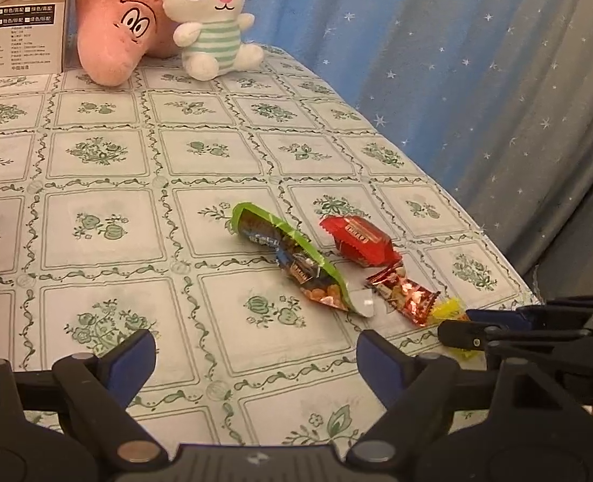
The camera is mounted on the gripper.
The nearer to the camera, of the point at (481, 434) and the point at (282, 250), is the point at (481, 434).
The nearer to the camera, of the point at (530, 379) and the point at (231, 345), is the point at (530, 379).
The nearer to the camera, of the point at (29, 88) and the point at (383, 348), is the point at (383, 348).
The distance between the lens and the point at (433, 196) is 0.426 meters.
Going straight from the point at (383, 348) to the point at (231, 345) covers 0.126 meters.
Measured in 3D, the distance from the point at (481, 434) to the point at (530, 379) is 0.029 meters.
